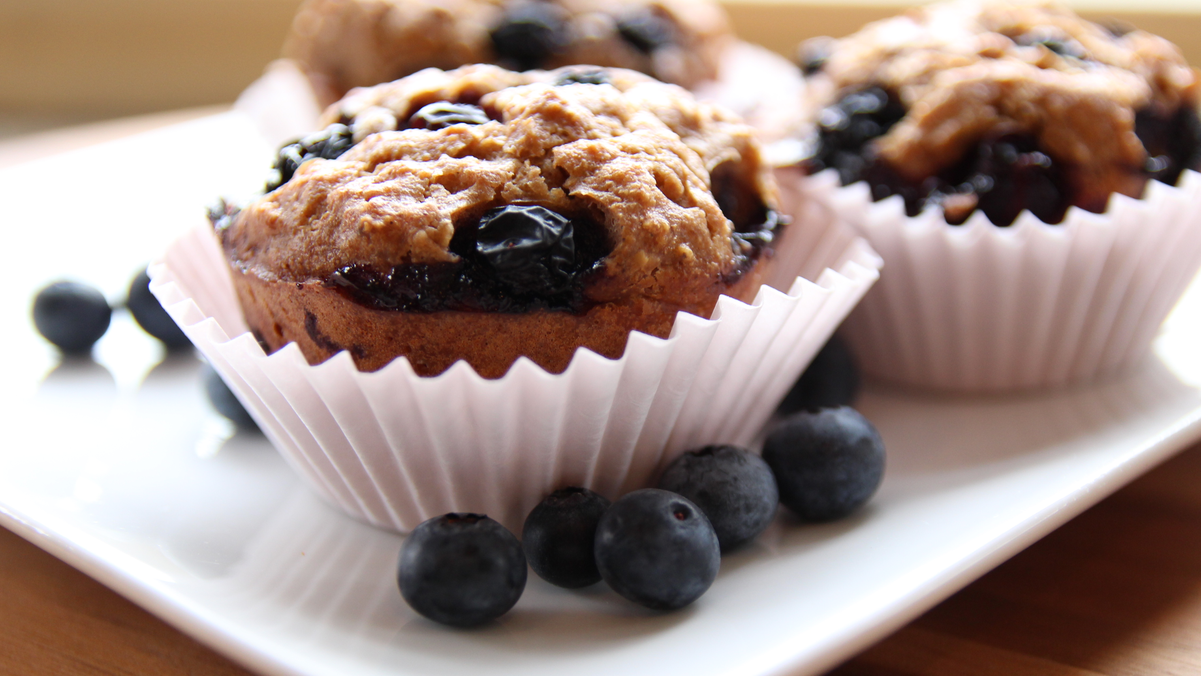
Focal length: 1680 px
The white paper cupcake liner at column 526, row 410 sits 18.2 cm from the camera.
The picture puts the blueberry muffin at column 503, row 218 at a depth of 18.1 cm.
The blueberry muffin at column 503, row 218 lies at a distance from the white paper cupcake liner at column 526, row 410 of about 2.1 cm.
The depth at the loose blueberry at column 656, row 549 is 17.2 cm.
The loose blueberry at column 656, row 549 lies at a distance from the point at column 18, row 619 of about 7.1 cm.
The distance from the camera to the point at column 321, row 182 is 19.1 cm.
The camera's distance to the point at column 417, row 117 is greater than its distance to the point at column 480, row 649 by 2.9 cm.
